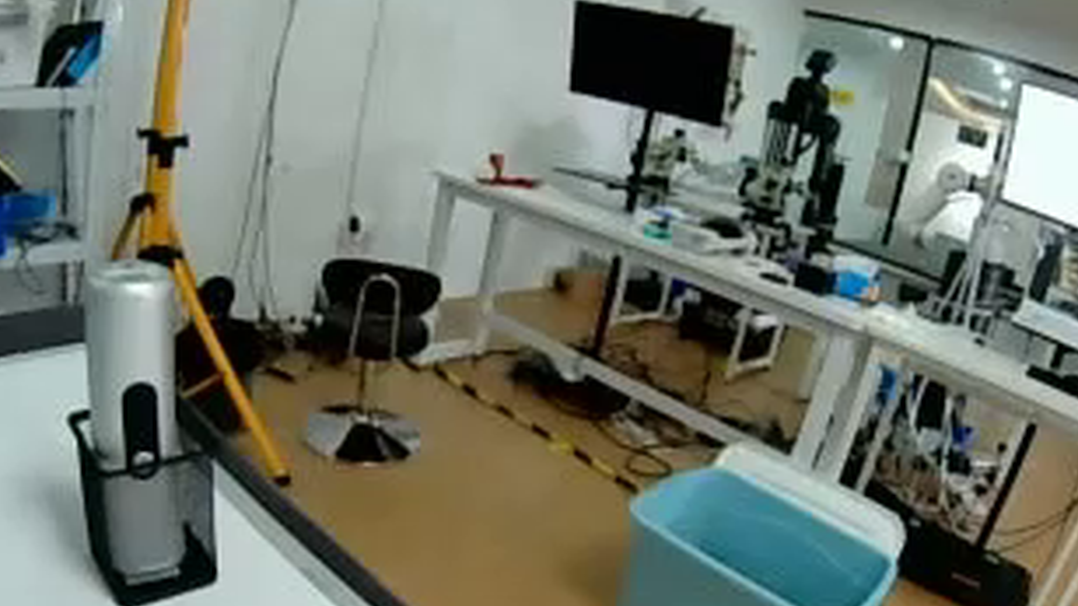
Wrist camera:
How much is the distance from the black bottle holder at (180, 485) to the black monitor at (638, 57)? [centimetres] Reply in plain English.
Close to 236.9cm.
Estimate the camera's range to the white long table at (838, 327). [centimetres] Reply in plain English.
It's 167.8cm away.
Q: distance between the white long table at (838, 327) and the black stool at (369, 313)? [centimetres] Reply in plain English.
I get 116.8cm.
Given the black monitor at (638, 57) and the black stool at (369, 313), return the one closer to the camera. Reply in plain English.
The closer one is the black stool.
